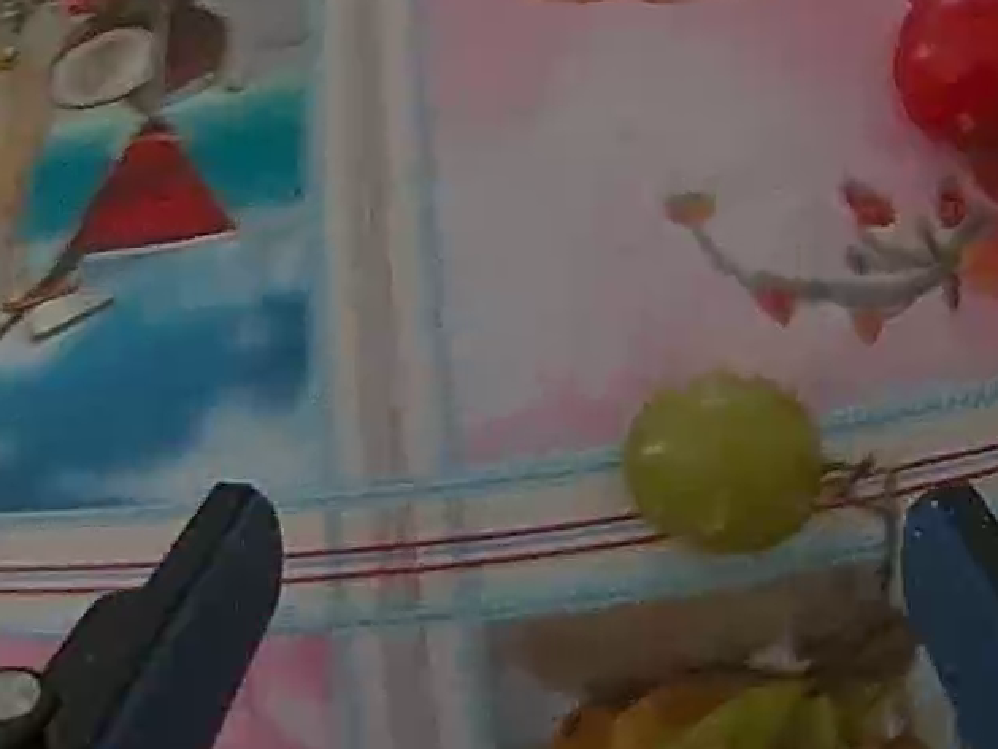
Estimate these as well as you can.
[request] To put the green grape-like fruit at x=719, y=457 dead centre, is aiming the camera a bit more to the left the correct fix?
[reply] No
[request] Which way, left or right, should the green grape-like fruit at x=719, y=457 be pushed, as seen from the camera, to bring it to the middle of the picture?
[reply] Left
